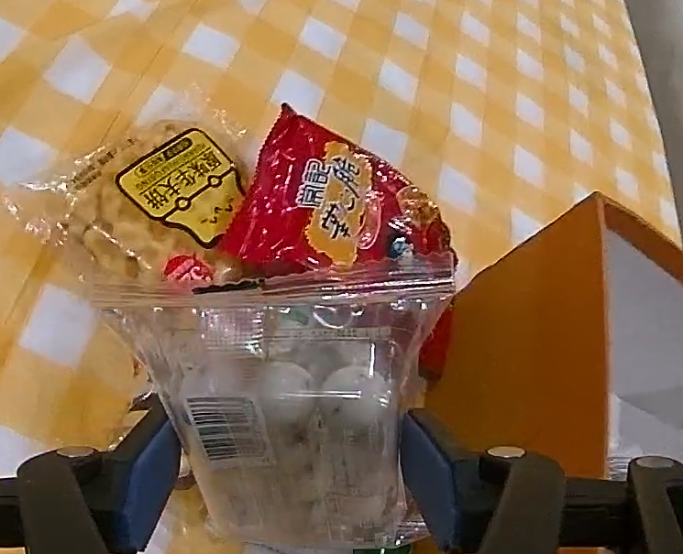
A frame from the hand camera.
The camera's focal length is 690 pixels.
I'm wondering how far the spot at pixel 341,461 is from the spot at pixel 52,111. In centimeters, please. 23.3
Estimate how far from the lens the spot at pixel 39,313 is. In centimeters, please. 24.5
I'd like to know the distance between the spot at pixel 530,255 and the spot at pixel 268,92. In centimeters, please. 16.7
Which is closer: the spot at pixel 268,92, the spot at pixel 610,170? spot at pixel 268,92
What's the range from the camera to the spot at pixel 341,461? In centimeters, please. 13.1
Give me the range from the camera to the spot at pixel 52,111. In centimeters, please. 28.6
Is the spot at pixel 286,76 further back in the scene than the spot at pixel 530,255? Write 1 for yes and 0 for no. 1
